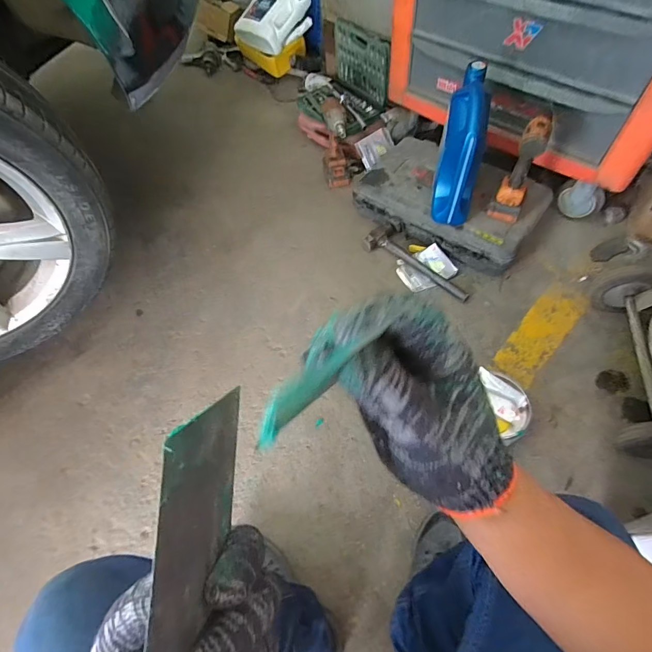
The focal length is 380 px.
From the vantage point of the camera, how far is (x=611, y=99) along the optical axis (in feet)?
2.65

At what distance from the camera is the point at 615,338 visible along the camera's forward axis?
2.978ft

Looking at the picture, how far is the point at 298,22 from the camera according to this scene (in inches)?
53.64

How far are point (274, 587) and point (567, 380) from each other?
0.90 metres

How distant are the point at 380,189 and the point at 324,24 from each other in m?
0.66

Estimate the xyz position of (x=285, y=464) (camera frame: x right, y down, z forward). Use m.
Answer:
(-0.088, 0.300, 0.822)

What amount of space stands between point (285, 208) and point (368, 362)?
3.771 feet

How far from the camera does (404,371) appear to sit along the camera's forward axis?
0.18m

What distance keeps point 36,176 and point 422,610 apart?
0.89 metres

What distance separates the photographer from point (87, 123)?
53.50 inches

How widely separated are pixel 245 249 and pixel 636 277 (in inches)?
39.71

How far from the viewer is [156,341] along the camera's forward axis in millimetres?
998

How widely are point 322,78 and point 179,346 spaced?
110.1 cm

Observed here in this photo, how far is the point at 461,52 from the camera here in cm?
97.2

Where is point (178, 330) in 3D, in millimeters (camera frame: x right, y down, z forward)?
(-394, 13, 1014)

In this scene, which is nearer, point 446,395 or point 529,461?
point 446,395

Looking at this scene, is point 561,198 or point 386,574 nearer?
point 386,574

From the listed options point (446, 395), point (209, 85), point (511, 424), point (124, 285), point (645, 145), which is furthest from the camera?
point (209, 85)

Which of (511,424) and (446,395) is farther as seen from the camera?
(511,424)

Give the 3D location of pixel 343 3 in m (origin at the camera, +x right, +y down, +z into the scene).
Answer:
(0.053, -0.982, 1.157)

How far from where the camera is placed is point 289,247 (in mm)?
1150

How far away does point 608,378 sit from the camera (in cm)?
87.2

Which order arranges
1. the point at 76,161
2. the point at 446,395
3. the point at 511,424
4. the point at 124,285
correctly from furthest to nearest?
the point at 124,285 → the point at 511,424 → the point at 76,161 → the point at 446,395
